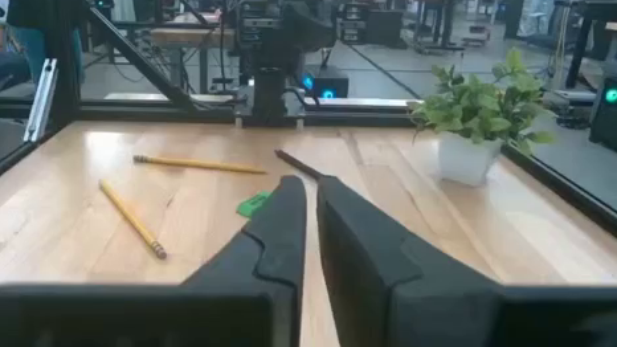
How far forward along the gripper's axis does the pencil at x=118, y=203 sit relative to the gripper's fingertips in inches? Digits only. 12.8
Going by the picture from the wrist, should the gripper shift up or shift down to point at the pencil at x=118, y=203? down
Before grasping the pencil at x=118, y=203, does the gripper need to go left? yep
